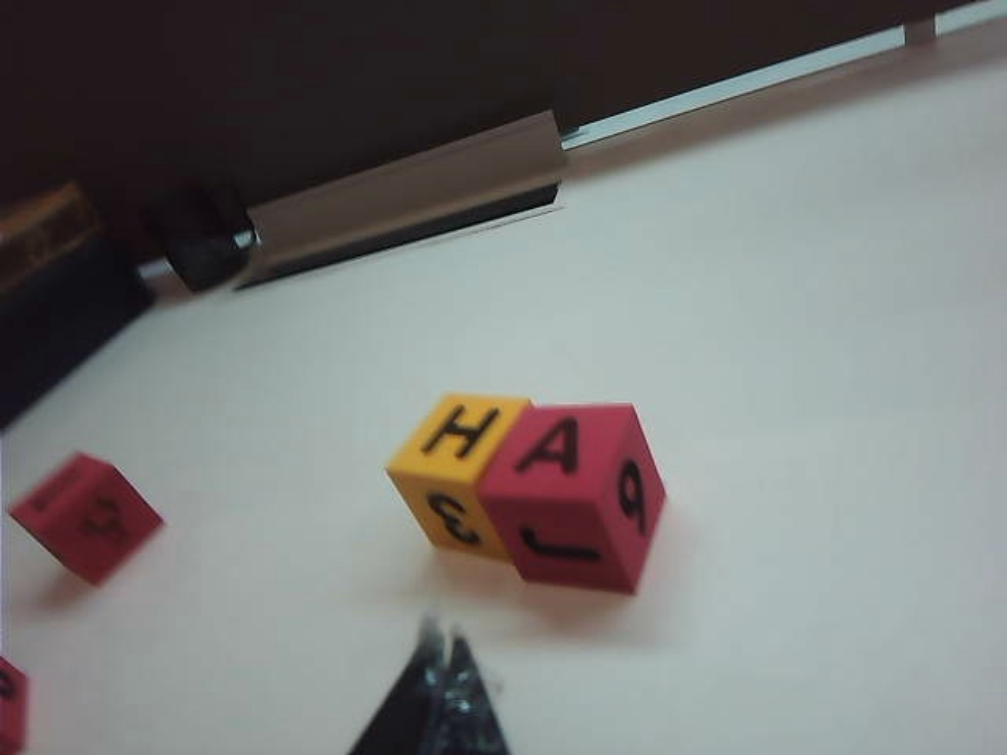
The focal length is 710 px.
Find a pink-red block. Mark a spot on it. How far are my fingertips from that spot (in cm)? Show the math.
Where the fingertips would meet: pixel (445, 653), depth ≈ 9.6 cm
Pink-red block: pixel (92, 519), depth ≈ 40.8 cm
Ahead = object depth - fingertip depth = 40.8 - 9.6 = 31.2 cm
Right of the fingertips ≈ -23.0 cm
Down from the fingertips ≈ 4.5 cm
Distance = √(ahead² + right² + down²) = √(31.2² + (-23.0)² + 4.5²) = 39.0 cm
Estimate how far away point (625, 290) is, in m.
0.465
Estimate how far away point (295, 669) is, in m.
0.306
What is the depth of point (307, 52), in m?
0.710
